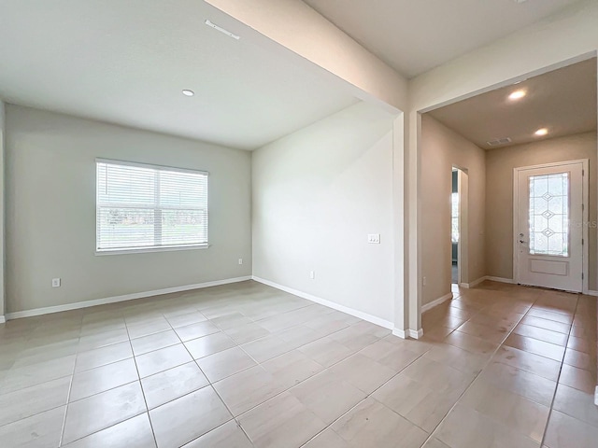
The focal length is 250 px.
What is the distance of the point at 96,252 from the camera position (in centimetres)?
392

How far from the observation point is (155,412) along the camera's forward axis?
170 cm

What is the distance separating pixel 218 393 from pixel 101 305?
3.17 meters

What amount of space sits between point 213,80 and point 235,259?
11.7ft

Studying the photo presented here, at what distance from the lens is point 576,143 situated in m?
4.40

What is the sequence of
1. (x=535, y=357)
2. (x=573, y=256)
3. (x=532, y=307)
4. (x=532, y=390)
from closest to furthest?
1. (x=532, y=390)
2. (x=535, y=357)
3. (x=532, y=307)
4. (x=573, y=256)

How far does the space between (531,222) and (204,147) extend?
21.8 ft

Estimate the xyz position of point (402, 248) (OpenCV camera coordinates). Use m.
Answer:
(1.16, 0.28, 2.79)

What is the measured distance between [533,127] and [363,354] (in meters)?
4.58

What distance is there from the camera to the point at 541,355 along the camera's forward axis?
2.41 meters

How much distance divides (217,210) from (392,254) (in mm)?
3618

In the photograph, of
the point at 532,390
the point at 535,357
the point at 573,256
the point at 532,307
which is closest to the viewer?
the point at 532,390

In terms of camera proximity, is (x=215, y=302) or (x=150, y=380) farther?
(x=215, y=302)

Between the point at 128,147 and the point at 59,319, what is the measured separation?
2.72 m

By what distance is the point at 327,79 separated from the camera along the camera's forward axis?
7.07 feet

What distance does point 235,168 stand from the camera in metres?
5.39

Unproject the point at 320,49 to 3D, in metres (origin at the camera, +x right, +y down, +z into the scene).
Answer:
(0.17, -1.38, 1.96)

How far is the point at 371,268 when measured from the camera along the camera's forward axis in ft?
10.7

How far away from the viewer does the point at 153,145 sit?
4395 millimetres

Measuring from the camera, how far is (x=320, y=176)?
3.97 metres

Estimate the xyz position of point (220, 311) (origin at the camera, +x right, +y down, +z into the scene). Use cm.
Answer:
(-115, 128, 364)

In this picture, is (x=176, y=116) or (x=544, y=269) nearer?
(x=176, y=116)

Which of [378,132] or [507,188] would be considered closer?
[378,132]
